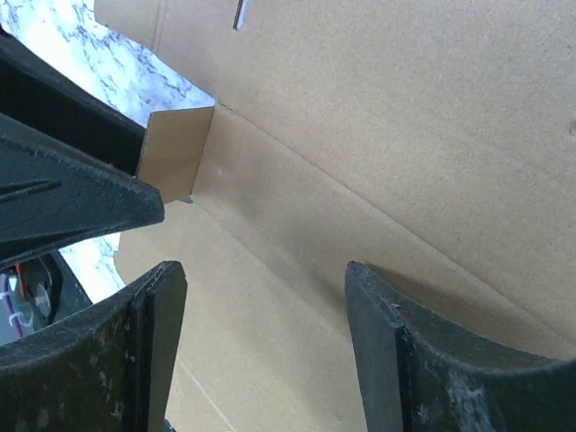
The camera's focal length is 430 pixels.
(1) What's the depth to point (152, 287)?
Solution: roughly 11.4 cm
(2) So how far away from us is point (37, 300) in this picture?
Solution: roughly 37.2 cm
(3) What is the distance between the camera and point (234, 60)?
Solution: roughly 17.6 cm
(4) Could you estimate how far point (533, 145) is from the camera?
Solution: roughly 10.9 cm
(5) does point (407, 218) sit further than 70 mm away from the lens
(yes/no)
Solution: yes
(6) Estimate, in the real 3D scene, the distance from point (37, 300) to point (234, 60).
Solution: roughly 31.2 cm
